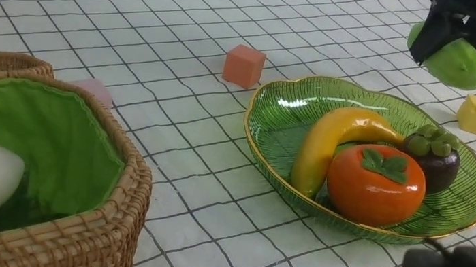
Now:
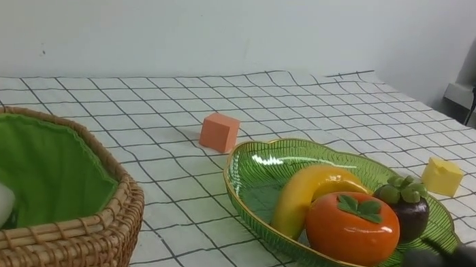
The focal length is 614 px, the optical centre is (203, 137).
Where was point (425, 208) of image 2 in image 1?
[455, 159]
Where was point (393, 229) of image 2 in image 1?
[419, 186]
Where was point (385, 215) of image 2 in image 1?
[411, 172]
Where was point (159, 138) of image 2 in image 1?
[180, 72]
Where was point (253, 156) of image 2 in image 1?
[277, 97]
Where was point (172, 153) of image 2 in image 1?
[193, 90]
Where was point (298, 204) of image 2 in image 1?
[320, 154]
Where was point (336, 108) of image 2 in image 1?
[371, 30]
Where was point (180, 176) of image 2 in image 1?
[200, 117]
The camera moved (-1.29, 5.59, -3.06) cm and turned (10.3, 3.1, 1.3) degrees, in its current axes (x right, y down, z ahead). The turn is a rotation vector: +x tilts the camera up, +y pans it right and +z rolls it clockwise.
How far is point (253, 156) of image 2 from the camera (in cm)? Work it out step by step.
In image 1: (277, 97)
Lens distortion: small
Corrected for the turn = (277, 97) rotated by (-10.3, -3.1, -1.3) degrees = (244, 206)
Disparity in y = 206 - 156 = 50 px
Pixels from centre = 206 - 137 = 69 px
Depth = (focal length * move down - pixels from centre * move ahead) / disparity = (614 * 5.59 - 69 * (-3.06)) / 50 = (3432.26 - (-211.14)) / 50 = 3643.4 / 50 = 72.9 cm
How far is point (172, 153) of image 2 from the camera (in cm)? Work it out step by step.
In image 1: (193, 90)
Lens distortion: small
Corrected for the turn = (193, 90) rotated by (-10.3, -3.1, -1.3) degrees = (160, 201)
Disparity in y = 201 - 153 = 48 px
Pixels from centre = 201 - 137 = 64 px
Depth = (focal length * move down - pixels from centre * move ahead) / disparity = (614 * 5.59 - 64 * (-3.06)) / 48 = (3432.26 - (-195.84)) / 48 = 3628.1 / 48 = 75.6 cm
